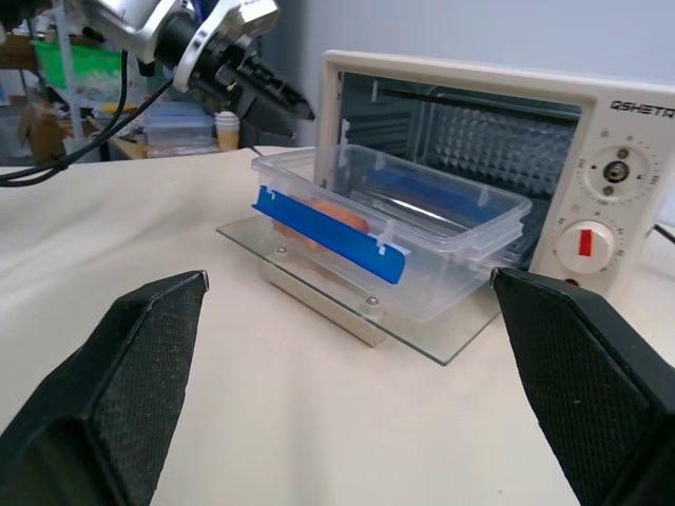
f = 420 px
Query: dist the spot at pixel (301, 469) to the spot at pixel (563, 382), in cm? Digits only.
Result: 18.2
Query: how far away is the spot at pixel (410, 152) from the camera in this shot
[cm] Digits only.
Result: 58.9
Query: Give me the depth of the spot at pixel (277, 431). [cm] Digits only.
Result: 24.1
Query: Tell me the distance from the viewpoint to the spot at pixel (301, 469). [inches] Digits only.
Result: 8.6
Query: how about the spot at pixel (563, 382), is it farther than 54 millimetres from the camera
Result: Yes
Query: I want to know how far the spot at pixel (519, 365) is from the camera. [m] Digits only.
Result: 0.089
